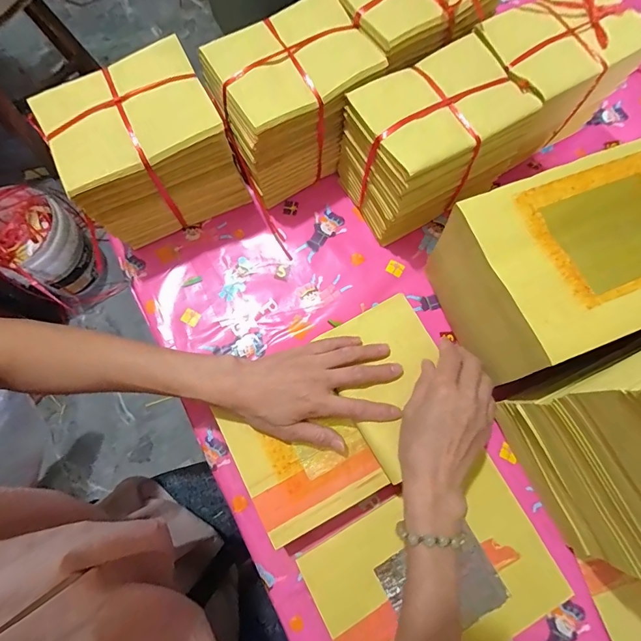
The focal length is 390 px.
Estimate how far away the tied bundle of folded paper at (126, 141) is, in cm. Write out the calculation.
Opposite edges: (106, 68), (176, 232)
True size ~ 20.5 cm
Apparent size = sqrt((176 - 106)**2 + (232 - 68)**2) = 178 px
Distance from the camera = focal length * true size / apparent size = 390 * 20.5 / 178 = 44.9 cm
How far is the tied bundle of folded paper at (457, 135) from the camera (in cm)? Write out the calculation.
Opposite edges: (345, 192), (530, 87)
True size ~ 24.9 cm
Apparent size = sqrt((530 - 345)**2 + (192 - 87)**2) = 213 px
Distance from the camera = focal length * true size / apparent size = 390 * 24.9 / 213 = 45.6 cm
